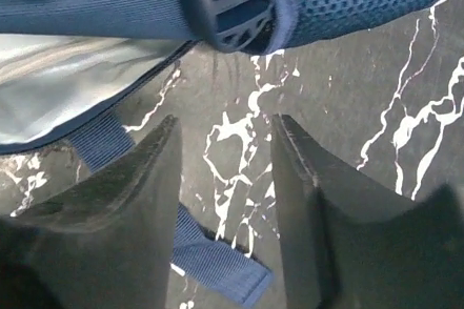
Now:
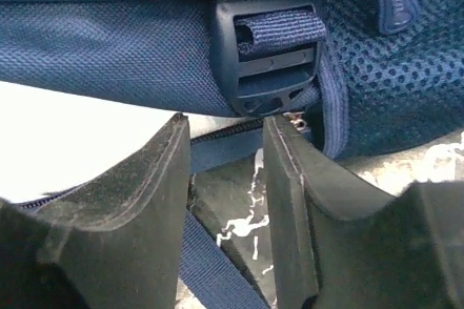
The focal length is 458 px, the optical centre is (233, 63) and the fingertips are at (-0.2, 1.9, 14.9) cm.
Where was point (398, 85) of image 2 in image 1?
[341, 9]
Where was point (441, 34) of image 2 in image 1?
out of view
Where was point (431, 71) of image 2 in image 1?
out of view
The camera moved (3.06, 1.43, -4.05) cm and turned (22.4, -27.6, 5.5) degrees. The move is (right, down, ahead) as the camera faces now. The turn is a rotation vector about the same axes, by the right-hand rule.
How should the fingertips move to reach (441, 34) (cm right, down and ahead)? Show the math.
Match in image 1: out of view, so can't triangulate
Estimated depth ≈ 14.4 cm
Right of the camera = (x - centre x) · depth / focal length = (441 - 233) · 14.4 / 458 = 6.5 cm
Down from the camera = (y - centre y) · depth / focal length = (34 - 63) · 14.4 / 458 = -0.9 cm
Offset = (right, down, depth) - fingertips = (6.5, -0.9, 14.4) - (-0.2, 1.9, 14.9) = (6.7, -2.8, -0.5) cm
Would closing now pinch that exact spot? no
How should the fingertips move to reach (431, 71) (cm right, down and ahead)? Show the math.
Match in image 1: out of view, so can't triangulate
Estimated depth ≈ 13.9 cm
Right of the camera = (x - centre x) · depth / focal length = (431 - 233) · 13.9 / 458 = 6.0 cm
Down from the camera = (y - centre y) · depth / focal length = (71 - 63) · 13.9 / 458 = 0.2 cm
Offset = (right, down, depth) - fingertips = (6.0, 0.2, 13.9) - (-0.2, 1.9, 14.9) = (6.2, -1.7, -1.0) cm
Would closing now pinch that exact spot? no
